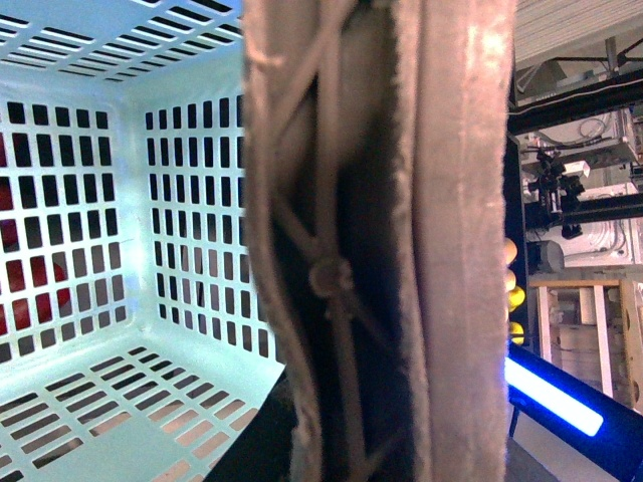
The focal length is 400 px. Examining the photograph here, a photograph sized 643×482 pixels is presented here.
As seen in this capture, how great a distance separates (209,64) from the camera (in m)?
0.257

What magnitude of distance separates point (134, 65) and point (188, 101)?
3.9 centimetres

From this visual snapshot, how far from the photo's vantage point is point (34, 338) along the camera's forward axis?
0.933ft

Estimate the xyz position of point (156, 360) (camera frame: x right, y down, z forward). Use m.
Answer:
(-0.130, 0.090, 0.315)

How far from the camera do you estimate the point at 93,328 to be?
31.9cm

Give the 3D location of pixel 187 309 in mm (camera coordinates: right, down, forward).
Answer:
(-108, 51, 325)

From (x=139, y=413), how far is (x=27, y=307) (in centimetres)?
11.3

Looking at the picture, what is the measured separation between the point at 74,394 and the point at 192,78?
232 millimetres

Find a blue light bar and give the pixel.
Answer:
(554, 397)

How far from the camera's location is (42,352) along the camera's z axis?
0.291m

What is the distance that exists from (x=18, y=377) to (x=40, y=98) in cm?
19.2

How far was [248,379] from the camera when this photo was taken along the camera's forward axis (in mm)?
293

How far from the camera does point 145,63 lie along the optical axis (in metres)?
0.248

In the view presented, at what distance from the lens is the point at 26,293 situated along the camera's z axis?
275 millimetres

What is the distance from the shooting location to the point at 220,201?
0.932 feet
